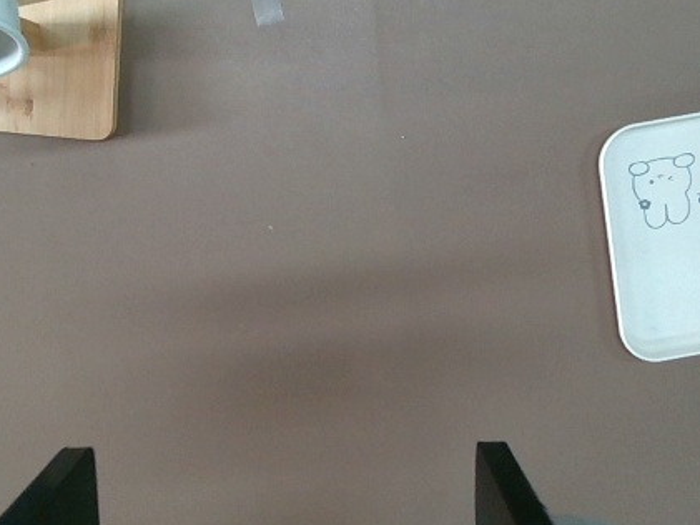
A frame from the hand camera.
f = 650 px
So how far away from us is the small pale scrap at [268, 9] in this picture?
539 mm

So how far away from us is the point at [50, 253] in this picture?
576 mm

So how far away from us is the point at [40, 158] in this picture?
559 mm

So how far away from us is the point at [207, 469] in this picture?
619 mm

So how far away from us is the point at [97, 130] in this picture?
547 mm

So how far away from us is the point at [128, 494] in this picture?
622 mm

